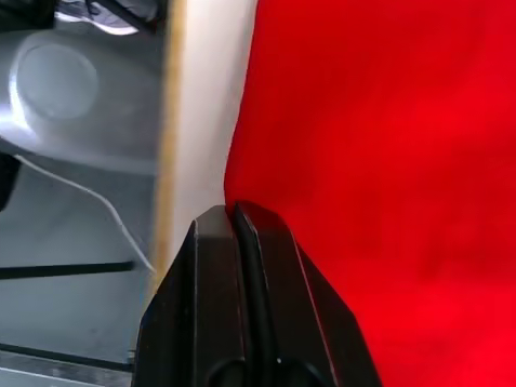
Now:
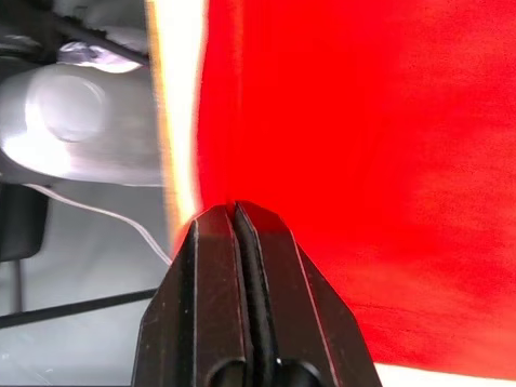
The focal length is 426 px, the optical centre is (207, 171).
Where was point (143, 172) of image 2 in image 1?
[123, 159]
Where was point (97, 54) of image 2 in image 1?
[98, 12]
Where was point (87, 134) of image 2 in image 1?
[70, 113]
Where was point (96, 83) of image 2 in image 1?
[90, 59]
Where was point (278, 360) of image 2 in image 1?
on the gripper
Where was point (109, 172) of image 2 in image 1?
[88, 155]
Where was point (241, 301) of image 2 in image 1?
on the gripper
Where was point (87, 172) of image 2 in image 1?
[64, 152]
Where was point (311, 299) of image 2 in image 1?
on the gripper
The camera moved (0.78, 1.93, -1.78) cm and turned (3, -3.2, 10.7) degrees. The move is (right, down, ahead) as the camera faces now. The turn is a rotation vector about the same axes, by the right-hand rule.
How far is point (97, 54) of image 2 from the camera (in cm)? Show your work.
Match in image 1: (98, 12)
Lens distortion: small
Without the rotation = (98, 12) rotated by (-3, 3.2, -10.7) degrees = (100, 59)
Disparity in y = 59 − 54 = 5 px, too small to triangulate
Estimated depth ≈ 97.9 cm
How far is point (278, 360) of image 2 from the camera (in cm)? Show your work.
Match in image 1: it moves with the camera, so can't triangulate
Estimated depth ≈ 5.6 cm
